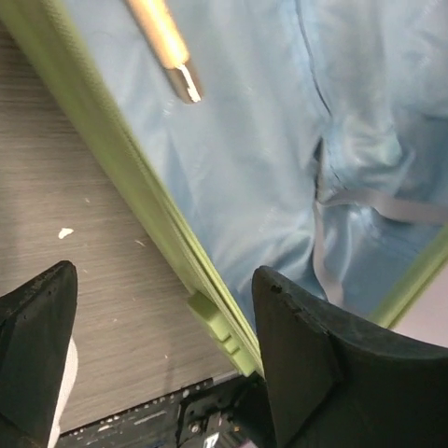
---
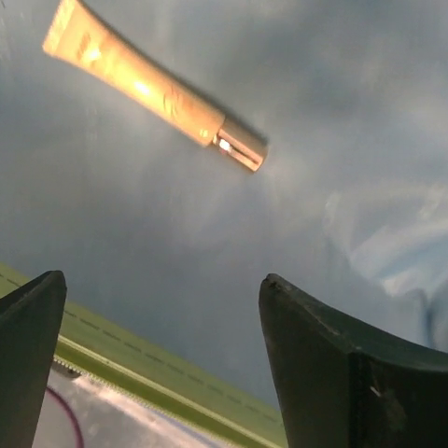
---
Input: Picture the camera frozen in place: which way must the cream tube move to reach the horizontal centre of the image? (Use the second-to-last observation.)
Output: right
